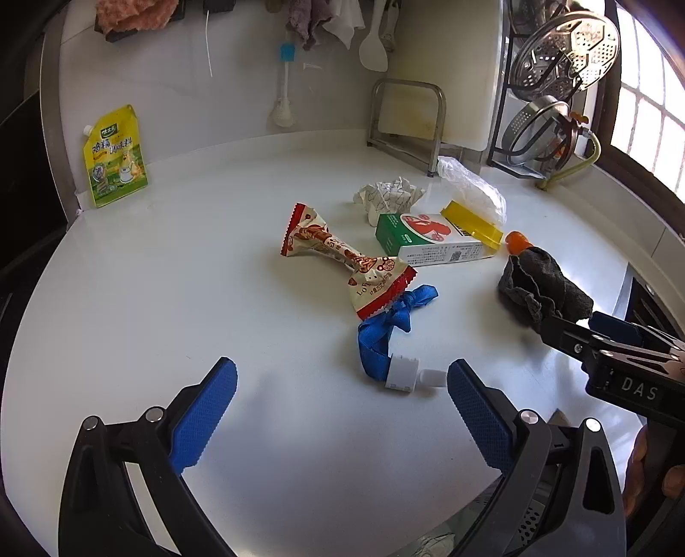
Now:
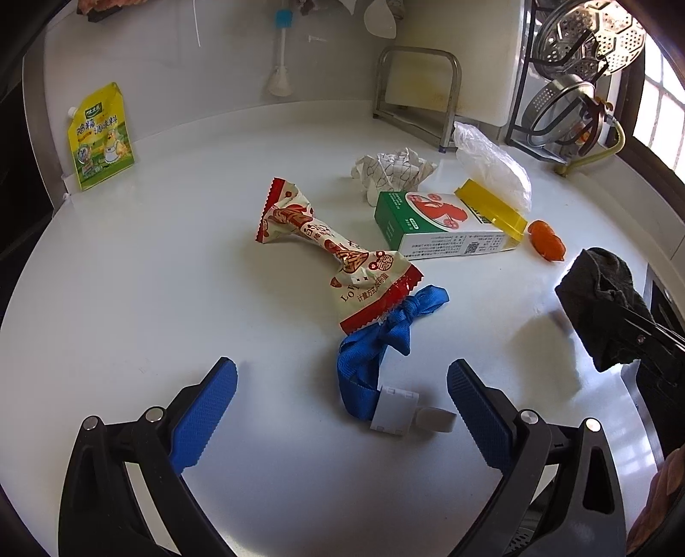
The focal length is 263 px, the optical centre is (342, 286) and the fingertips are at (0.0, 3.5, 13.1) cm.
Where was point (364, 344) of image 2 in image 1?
[376, 326]
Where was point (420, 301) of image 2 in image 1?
[415, 295]
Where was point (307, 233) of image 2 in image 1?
[329, 245]
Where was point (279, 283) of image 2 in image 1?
[304, 288]
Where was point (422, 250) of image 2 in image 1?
[415, 259]
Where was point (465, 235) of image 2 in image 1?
[449, 245]
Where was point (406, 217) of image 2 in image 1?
[402, 234]
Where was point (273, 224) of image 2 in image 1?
[297, 240]
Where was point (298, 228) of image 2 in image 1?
[322, 241]
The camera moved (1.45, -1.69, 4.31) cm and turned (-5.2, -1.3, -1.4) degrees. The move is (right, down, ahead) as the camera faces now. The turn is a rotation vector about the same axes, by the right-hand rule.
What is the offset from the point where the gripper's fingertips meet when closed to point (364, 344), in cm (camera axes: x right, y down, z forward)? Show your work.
In image 1: (376, 326)
Lens distortion: small
Corrected for the turn = (376, 326) rotated by (5.2, 1.3, 1.4) degrees = (381, 303)
Parallax in y = 303 − 344 = -41 px
Pixels from centre = 303 − 286 = 17 px
Depth = (focal length × move down − pixels from centre × move ahead) ÷ parallax = (263 × (-1.69) − 17 × 4.31) ÷ (-41) = (-444.47 − 73.27) ÷ (-41) = -517.74 ÷ (-41) = 12.6 cm
Right of the camera = (x − centre x) × depth ÷ focal length = (364 − 342) × 12.6 ÷ 263 = 1.1 cm
Down from the camera = (y − centre y) × depth ÷ focal length = (344 − 286) × 12.6 ÷ 263 = 2.8 cm
Offset = (right, down, depth) − fingertips = (1.1, 2.8, 12.6) − (0.0, 3.5, 13.1) = (1.1, -0.7, -0.5) cm
Between the fingers? yes
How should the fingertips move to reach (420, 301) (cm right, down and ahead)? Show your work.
In image 1: (415, 295)
Lens distortion: small
Corrected for the turn = (415, 295) rotated by (5.2, 1.3, 1.4) degrees = (422, 273)
Parallax in y = 273 − 301 = -28 px
Pixels from centre = 273 − 286 = -13 px
Depth = (focal length × move down − pixels from centre × move ahead) ÷ parallax = (263 × (-1.69) − (-13) × 4.31) ÷ (-28) = (-444.47 − (-56.03)) ÷ (-28) = -388.44 ÷ (-28) = 13.9 cm
Right of the camera = (x − centre x) × depth ÷ focal length = (420 − 342) × 13.9 ÷ 263 = 4.1 cm
Down from the camera = (y − centre y) × depth ÷ focal length = (301 − 286) × 13.9 ÷ 263 = 0.8 cm
Offset = (right, down, depth) − fingertips = (4.1, 0.8, 13.9) − (0.0, 3.5, 13.1) = (4.1, -2.7, 0.8) cm
Between the fingers? no
